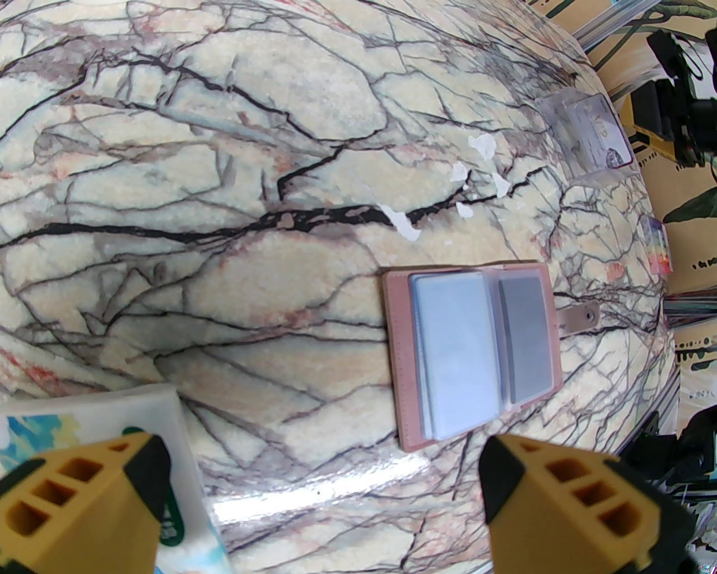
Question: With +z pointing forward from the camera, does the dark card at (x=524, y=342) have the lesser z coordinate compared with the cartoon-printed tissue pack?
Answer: No.

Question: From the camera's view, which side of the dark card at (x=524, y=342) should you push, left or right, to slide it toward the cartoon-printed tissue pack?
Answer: Right.

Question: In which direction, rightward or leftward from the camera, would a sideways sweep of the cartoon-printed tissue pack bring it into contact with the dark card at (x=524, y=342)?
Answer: Rightward.

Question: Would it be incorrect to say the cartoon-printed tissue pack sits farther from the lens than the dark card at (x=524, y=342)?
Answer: Yes.

